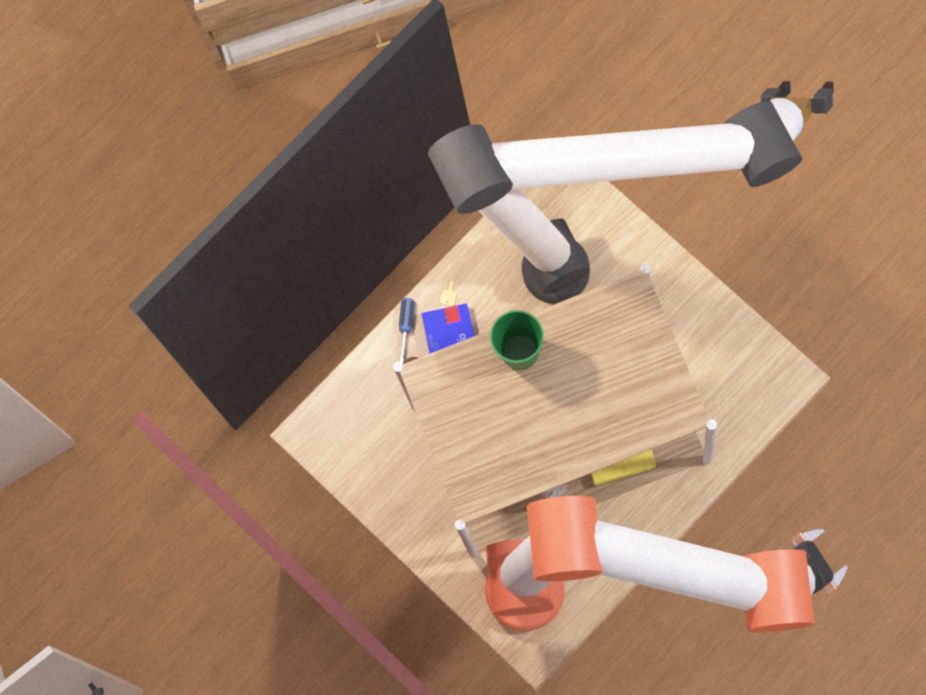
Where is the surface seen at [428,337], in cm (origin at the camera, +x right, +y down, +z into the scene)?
(-5.7, -1.7, 402.0)

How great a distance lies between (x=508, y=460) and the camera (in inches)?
145.38

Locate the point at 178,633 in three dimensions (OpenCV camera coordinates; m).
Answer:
(-0.567, 0.570, 4.825)

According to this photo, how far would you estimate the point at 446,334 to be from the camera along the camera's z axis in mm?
4019

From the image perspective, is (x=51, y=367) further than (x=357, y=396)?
Yes

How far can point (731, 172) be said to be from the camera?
4.959 metres

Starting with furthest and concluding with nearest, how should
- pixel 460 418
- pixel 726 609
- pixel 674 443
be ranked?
pixel 726 609 → pixel 674 443 → pixel 460 418

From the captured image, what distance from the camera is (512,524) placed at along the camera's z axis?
12.988ft

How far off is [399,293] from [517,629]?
3.939 ft

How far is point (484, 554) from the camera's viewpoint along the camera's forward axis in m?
3.958

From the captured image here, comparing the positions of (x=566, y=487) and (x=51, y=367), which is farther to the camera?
(x=51, y=367)

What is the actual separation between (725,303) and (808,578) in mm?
657

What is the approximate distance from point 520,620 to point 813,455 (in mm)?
1122

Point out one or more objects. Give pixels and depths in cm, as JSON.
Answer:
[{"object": "key", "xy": [448, 296], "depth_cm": 406.0}, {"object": "cup", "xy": [517, 339], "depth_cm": 373.1}]

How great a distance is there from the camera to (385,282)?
4.960m

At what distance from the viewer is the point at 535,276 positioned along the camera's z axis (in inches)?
155.68

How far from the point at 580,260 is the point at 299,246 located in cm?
66.0

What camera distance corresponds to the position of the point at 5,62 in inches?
202.16
